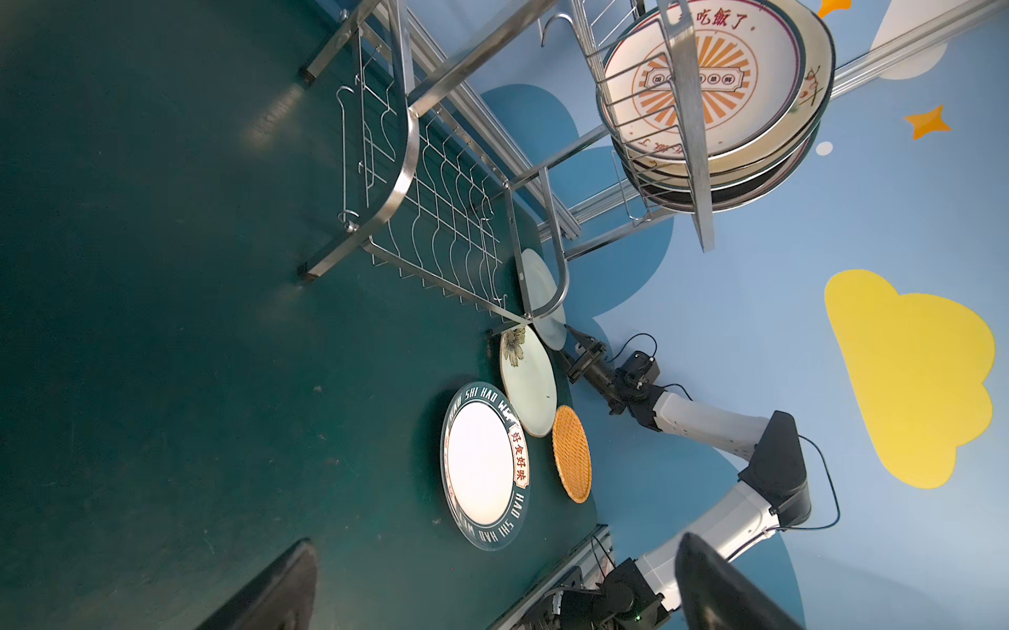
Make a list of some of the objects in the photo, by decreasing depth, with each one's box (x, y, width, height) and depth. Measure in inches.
- orange woven basket: [552, 406, 40, 97]; 28.1 in
- white oval plate: [499, 328, 59, 110]; 25.2 in
- white plate with orange print: [604, 0, 202, 162]; 13.2 in
- white plate with orange print: [626, 0, 210, 188]; 12.3 in

